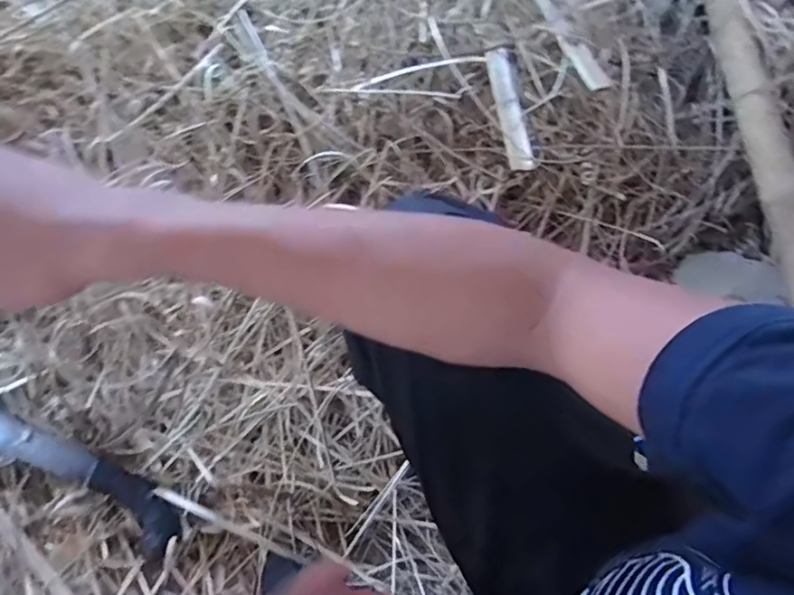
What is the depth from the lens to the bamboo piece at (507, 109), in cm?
61.0
